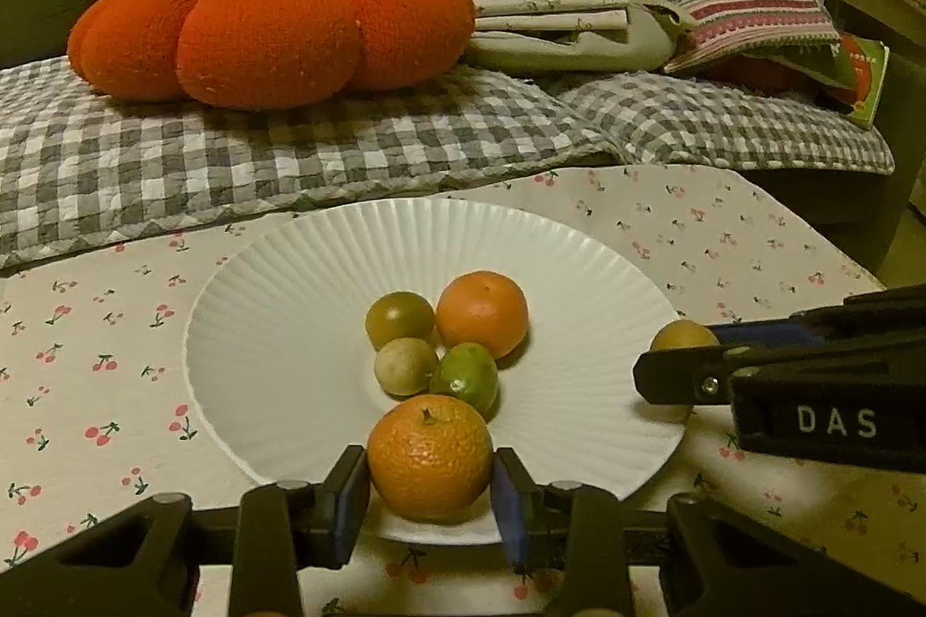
(1) When you look at this photo, can you tell me which of the two, the green fruit near (466, 373) or the orange fruit near (431, 448), is positioned farther away from the camera that took it? Reply in plain English.
Solution: The green fruit, it's more distant.
(2) Judging by the image, how wide do you think the orange fruit near (431, 448) is? Reply in plain English.
Solution: I'd put it at 1.2 in.
(3) What is the direct line distance between the green fruit near (466, 373) and the white plate near (279, 355)? Reply in plain English.
Solution: Around 3.1 in.
